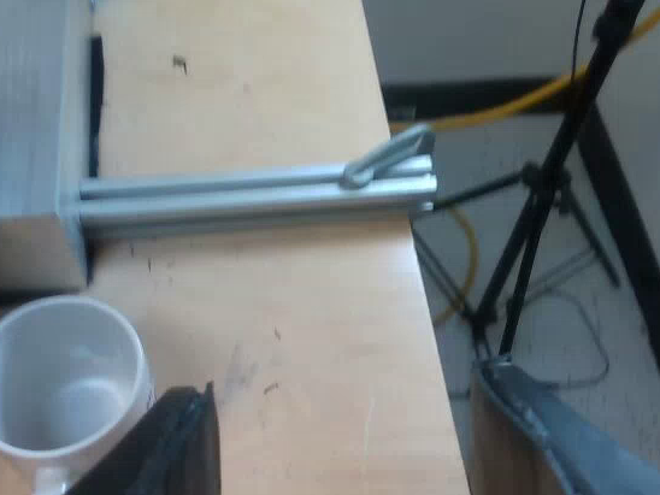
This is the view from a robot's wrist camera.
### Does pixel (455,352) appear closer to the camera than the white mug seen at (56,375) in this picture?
no

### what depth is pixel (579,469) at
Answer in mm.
Depth: 89 mm.

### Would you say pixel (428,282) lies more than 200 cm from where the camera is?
no

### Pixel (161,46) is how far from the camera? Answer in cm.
Estimated at 60.9 cm.

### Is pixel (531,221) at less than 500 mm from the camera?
no

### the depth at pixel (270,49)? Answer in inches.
Maybe 24.2 in.

